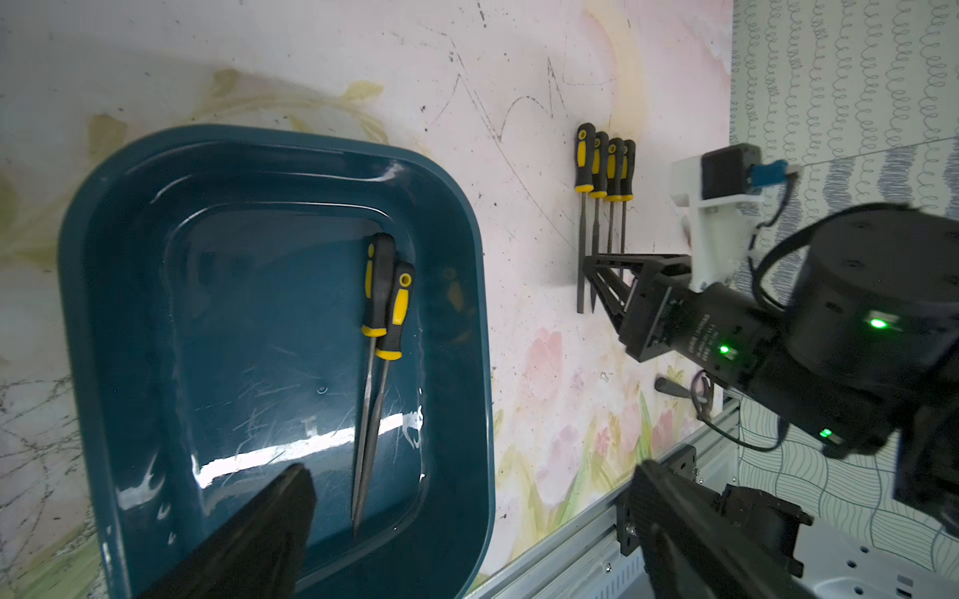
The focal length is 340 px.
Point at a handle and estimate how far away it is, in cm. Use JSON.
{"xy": [387, 344], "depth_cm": 22.1}
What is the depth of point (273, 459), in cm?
19.6
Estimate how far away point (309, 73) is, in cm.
20.1
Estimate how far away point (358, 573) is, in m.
0.21
